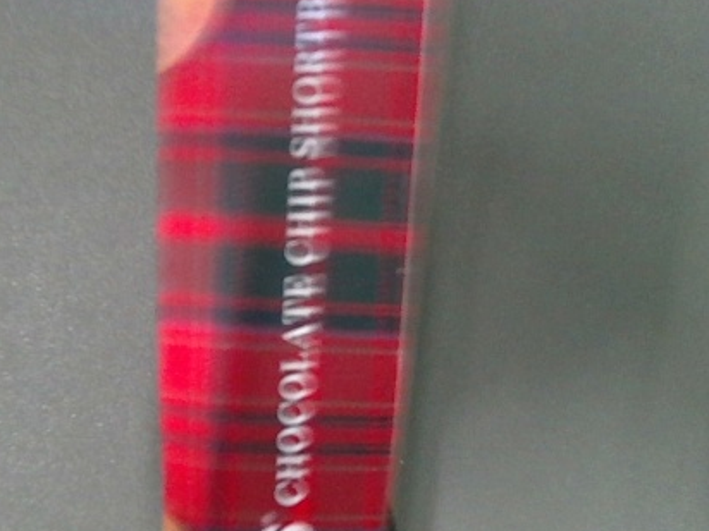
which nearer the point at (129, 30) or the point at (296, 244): point at (296, 244)
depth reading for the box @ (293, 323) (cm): 10.1
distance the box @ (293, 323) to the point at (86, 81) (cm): 10.7
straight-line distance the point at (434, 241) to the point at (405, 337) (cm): 2.8
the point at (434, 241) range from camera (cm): 18.7
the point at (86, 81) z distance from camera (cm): 17.0
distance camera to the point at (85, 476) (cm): 17.6
